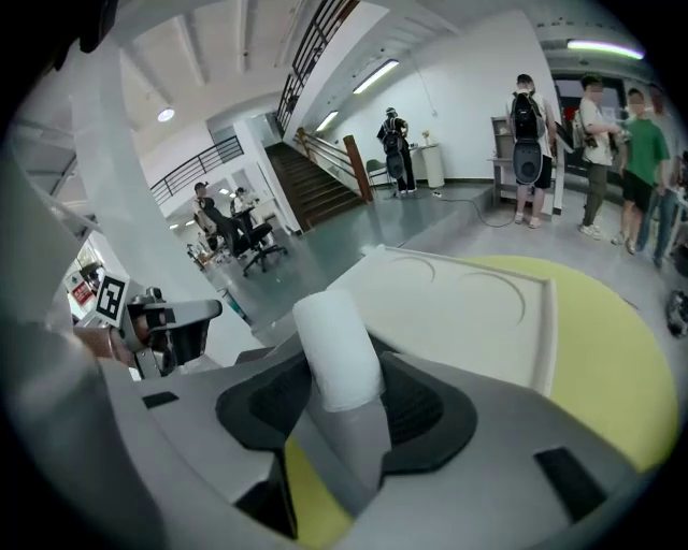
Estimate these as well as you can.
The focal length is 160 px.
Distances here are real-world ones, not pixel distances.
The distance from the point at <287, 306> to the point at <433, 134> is 3.52m.
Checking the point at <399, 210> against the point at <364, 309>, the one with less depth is the point at <364, 309>.
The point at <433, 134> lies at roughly 2.17m from the camera.
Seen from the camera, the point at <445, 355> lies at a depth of 0.11m.
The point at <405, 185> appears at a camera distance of 2.63m.
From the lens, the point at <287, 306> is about 1.11m away.
